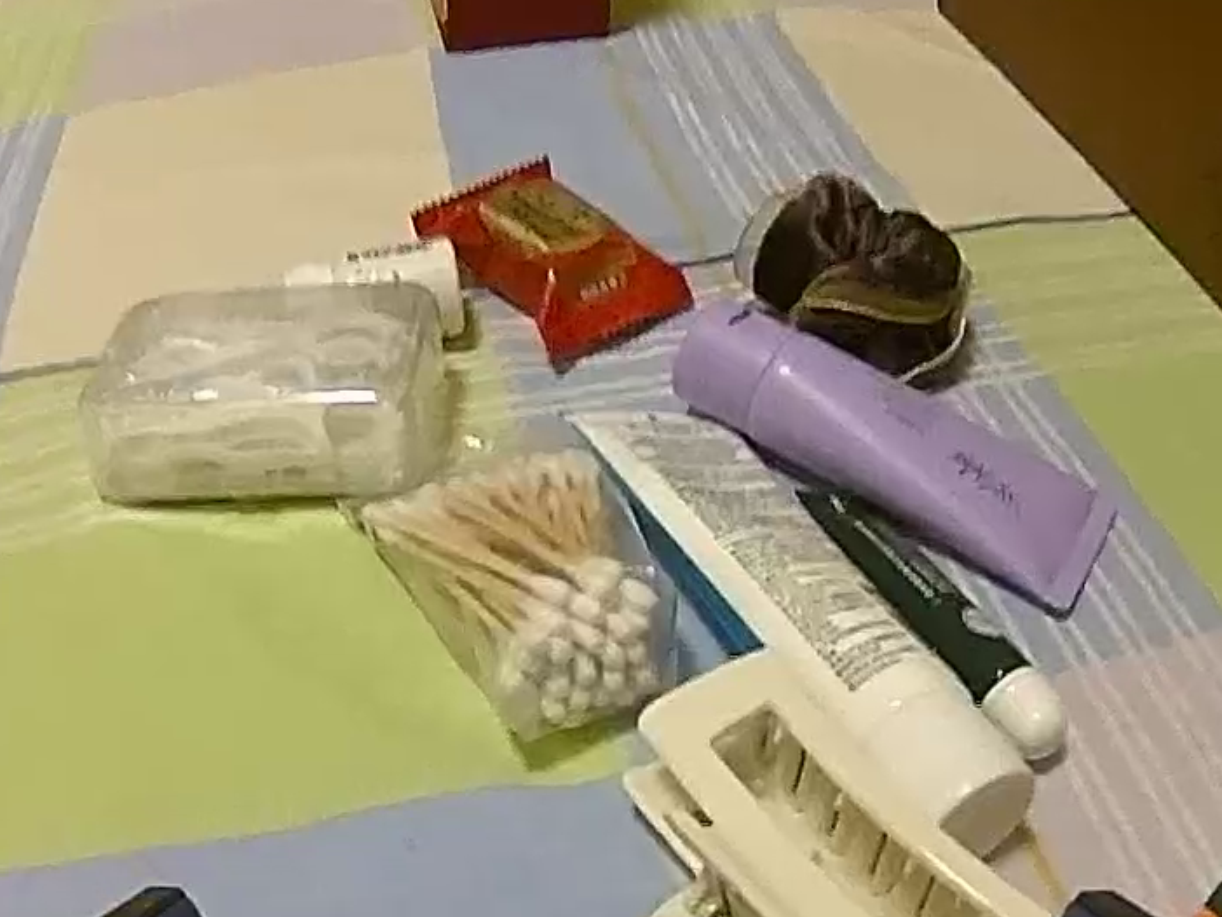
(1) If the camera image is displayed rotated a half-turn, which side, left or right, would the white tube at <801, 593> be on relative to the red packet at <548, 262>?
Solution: Left.
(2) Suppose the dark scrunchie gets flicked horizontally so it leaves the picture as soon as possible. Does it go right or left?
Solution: Right.
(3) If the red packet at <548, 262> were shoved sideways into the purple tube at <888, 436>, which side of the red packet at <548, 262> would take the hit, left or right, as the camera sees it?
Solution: Right.
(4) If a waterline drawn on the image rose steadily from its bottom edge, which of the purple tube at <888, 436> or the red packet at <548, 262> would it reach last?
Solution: The red packet.
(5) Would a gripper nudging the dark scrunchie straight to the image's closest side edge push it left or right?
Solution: Right.
